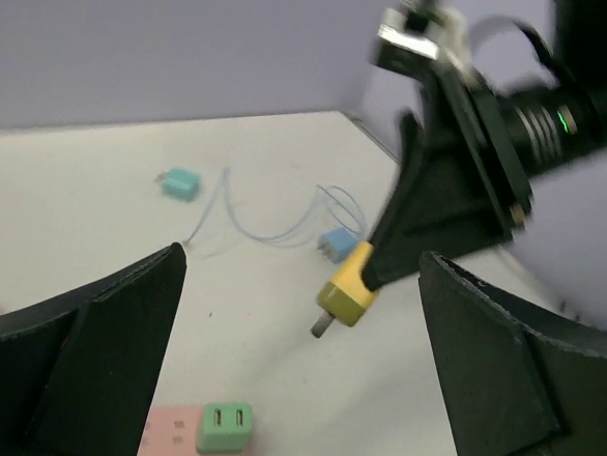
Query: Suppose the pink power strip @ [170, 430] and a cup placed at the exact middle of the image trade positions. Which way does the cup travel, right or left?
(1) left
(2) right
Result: (1) left
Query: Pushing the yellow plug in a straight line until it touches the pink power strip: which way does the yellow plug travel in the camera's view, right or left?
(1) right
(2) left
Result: (2) left
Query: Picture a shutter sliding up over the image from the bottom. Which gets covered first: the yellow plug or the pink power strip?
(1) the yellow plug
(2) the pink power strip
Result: (2) the pink power strip
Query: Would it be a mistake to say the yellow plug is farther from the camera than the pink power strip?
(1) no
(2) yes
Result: (2) yes
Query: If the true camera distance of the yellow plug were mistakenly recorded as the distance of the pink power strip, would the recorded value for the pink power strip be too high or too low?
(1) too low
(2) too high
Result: (1) too low
